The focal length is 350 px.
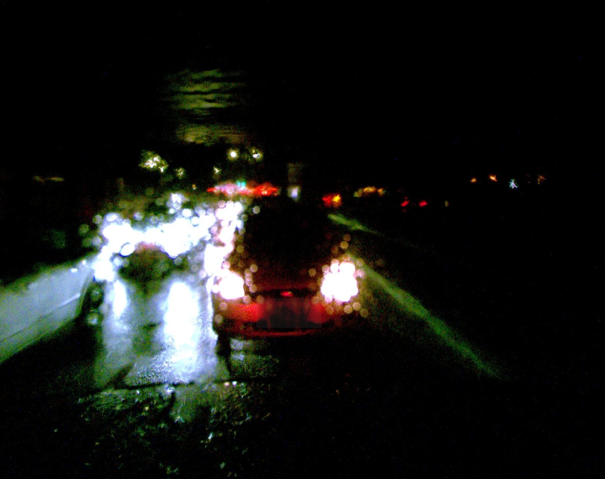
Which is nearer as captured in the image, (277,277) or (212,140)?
(277,277)

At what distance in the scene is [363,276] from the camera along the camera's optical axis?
7040 millimetres

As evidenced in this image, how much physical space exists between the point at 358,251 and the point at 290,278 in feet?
19.1

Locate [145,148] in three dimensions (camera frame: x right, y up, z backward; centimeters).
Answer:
(-1062, 611, -2268)

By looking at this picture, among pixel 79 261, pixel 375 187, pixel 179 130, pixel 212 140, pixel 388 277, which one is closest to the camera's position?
pixel 79 261

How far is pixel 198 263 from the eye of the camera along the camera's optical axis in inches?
363

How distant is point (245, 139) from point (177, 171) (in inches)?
2267

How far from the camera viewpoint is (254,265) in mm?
4037

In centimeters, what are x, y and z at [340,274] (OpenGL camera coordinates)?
(42, -38, -403)

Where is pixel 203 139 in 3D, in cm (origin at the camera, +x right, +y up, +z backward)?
(-590, 591, -1997)

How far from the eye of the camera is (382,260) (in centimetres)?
827

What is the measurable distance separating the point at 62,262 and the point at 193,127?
13.6 m

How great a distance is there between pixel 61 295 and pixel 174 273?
4455 millimetres

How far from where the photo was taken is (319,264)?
4.24 metres

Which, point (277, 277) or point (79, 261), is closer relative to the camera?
point (277, 277)

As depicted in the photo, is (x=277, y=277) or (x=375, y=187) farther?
(x=375, y=187)

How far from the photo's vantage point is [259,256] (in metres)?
5.20

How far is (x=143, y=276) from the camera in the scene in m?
8.02

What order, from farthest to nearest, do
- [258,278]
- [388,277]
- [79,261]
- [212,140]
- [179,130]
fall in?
1. [212,140]
2. [179,130]
3. [388,277]
4. [79,261]
5. [258,278]

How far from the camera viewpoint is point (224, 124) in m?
15.7

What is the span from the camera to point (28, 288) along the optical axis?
3.25 m

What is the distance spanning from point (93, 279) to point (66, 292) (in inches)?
22.5

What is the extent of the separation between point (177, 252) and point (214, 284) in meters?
5.09
